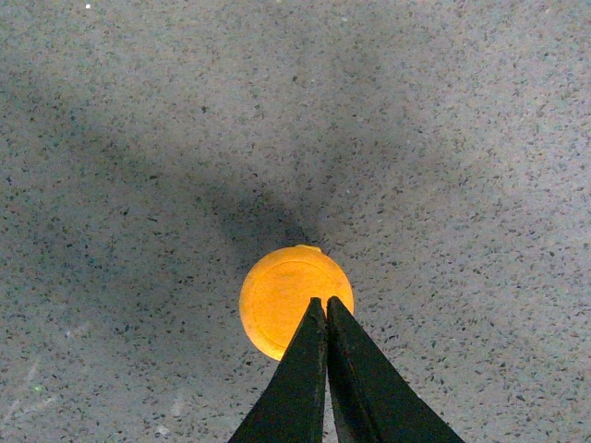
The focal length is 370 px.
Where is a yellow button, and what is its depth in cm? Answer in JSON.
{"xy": [290, 276], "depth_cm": 11.7}
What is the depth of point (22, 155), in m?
0.201
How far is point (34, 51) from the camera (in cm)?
21.2
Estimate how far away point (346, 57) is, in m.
0.210
